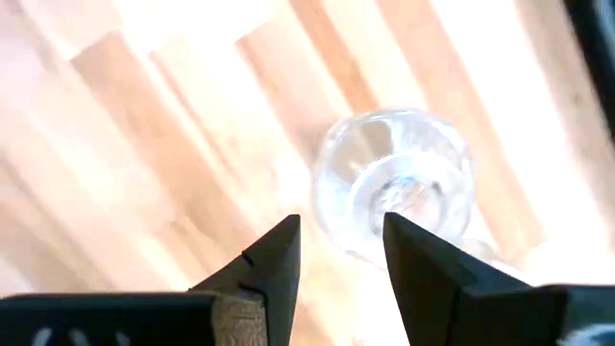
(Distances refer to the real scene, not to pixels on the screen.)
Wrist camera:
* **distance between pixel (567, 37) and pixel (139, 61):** 26.6 cm
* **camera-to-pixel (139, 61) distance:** 19.1 cm
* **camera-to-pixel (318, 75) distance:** 19.5 cm
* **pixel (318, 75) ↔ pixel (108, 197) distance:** 16.6 cm
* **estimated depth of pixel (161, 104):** 19.8 cm
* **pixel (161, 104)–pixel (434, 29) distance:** 17.7 cm
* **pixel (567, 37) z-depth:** 19.2 cm
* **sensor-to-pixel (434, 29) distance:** 18.9 cm
